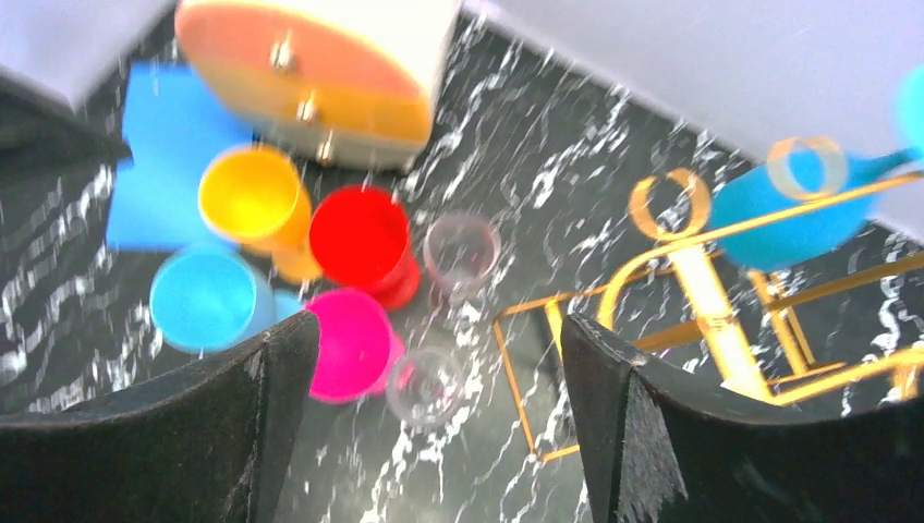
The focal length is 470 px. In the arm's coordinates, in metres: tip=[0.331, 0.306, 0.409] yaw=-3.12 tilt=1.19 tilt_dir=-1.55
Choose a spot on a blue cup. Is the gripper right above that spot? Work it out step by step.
Blue cup: pixel (213, 302)
Spot straight below the gripper: (455, 392)
Error right in the picture ~ -0.216 m
Error up in the picture ~ 0.075 m
Picture right, in the arm's axes = (cos(yaw), sin(yaw)) = (cos(-3.12), sin(-3.12)) = (-1.000, -0.022)
Picture up, in the arm's axes = (-sin(yaw), cos(yaw)) = (0.022, -1.000)
Move = error right * picture right + error up * picture up = -0.216 * (-1.000, -0.022) + 0.075 * (0.022, -1.000) = (0.218, -0.070) m
Goal = tip + move = (0.331, 0.306) + (0.218, -0.070) = (0.549, 0.236) m
Length of the move = sqrt(0.218**2 + (-0.070)**2) = 0.229 m
Lined up (within 0.02 m)? 0.229 >= 0.02, so no
